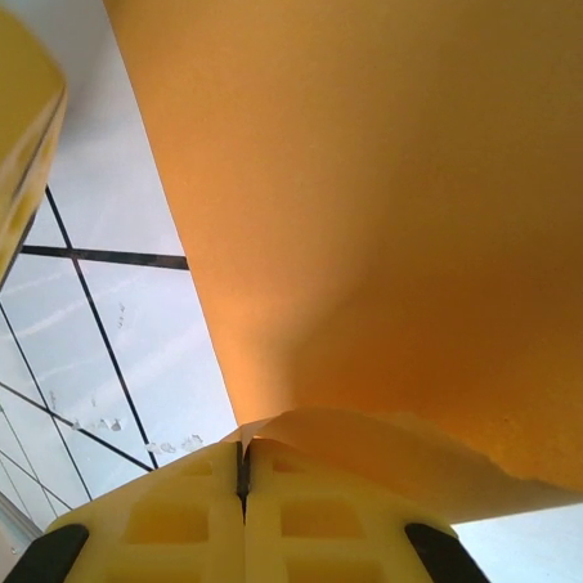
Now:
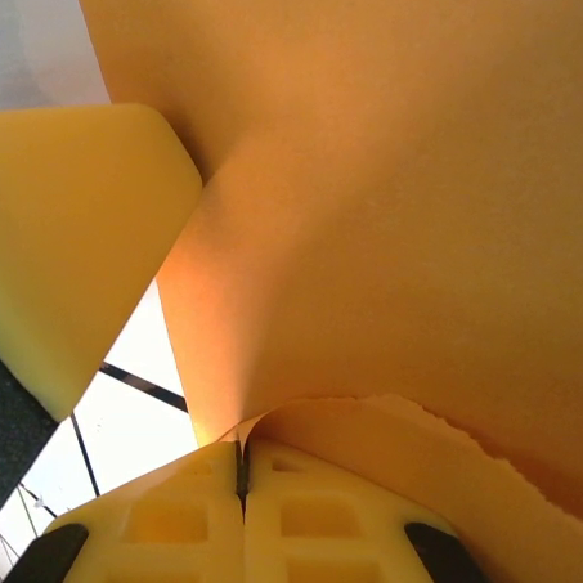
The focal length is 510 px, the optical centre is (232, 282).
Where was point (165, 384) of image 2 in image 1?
[170, 253]
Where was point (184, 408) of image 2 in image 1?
[187, 269]
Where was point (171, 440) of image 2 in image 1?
[180, 305]
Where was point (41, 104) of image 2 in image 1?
[51, 34]
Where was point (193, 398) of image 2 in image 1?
[193, 254]
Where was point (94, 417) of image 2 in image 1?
[116, 312]
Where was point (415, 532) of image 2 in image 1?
on the gripper
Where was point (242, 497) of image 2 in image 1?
on the gripper
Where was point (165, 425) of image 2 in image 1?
[174, 292]
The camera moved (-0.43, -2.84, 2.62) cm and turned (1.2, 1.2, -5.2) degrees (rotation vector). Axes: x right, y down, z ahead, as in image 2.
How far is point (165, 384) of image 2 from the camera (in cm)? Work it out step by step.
Same point in image 1: (170, 253)
Lens distortion: small
With the camera's turn undone = (170, 253) rotated by (-1.2, -1.2, 5.2) degrees = (162, 258)
Shift in y = 258 - 384 = -126 px
Pixels from centre = 258 - 282 = -24 px
Depth = (focal length * move down - pixels from centre * move ahead) / shift = (510 * (-2.84) - (-24) * 2.62) / (-126) = (-1448.4 - (-62.88)) / (-126) = -1385.52 / (-126) = 11.0 cm
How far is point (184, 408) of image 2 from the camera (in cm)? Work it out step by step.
Same point in image 1: (187, 269)
Lens distortion: small
With the camera's turn undone = (187, 269) rotated by (-1.2, -1.2, 5.2) degrees = (177, 275)
Shift in y = 275 - 408 = -133 px
Pixels from centre = 275 - 282 = -7 px
Depth = (focal length * move down - pixels from centre * move ahead) / shift = (510 * (-2.84) - (-7) * 2.62) / (-133) = (-1448.4 - (-18.34)) / (-133) = -1430.06 / (-133) = 10.8 cm
